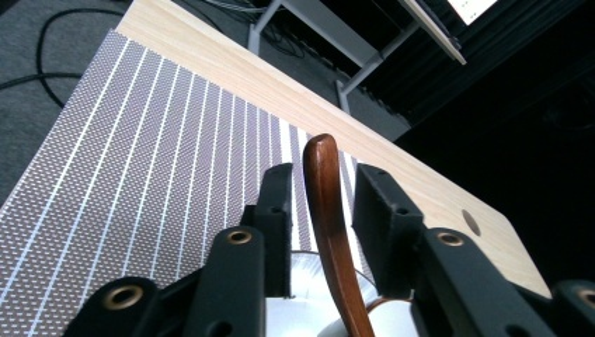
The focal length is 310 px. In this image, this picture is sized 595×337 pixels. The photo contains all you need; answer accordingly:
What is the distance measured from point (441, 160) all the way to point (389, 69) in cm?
103.1

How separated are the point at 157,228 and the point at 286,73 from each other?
1.799m

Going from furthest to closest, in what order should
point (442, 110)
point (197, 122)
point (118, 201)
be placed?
point (442, 110) → point (197, 122) → point (118, 201)

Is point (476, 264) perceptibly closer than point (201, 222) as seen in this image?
Yes

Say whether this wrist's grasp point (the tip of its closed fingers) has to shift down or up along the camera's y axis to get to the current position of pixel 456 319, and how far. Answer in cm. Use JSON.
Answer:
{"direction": "down", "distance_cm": 1.9}

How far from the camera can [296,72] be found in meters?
1.949

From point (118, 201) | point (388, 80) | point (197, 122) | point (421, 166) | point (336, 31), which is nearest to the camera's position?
point (118, 201)

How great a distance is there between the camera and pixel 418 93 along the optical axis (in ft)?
8.515

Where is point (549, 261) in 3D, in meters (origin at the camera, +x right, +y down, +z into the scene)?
(1.023, 0.378, 1.228)

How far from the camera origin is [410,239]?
7.5 cm

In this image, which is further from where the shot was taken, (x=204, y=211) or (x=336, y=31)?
(x=336, y=31)

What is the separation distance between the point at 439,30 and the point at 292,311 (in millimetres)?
1805

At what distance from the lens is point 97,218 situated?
0.492ft

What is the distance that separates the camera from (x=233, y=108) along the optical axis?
0.870 feet

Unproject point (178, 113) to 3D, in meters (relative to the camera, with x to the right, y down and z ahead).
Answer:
(-0.086, -0.041, 0.221)

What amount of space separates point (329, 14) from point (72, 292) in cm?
196.0

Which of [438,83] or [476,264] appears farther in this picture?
[438,83]

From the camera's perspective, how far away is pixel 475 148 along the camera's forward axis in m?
1.617

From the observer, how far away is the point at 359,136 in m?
0.404

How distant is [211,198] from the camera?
0.655ft

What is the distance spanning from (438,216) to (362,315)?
38.8cm

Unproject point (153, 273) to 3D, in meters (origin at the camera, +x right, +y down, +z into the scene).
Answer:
(-0.072, 0.052, 0.153)

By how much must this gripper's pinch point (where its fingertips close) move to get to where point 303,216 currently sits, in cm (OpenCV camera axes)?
(-0.5, 3.2, 13.5)

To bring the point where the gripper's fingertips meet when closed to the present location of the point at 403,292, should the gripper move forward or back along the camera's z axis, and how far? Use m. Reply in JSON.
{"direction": "back", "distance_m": 0.033}

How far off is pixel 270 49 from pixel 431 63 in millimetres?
1315

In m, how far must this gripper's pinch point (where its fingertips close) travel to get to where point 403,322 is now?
0.088

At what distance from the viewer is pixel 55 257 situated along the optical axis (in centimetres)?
13.1
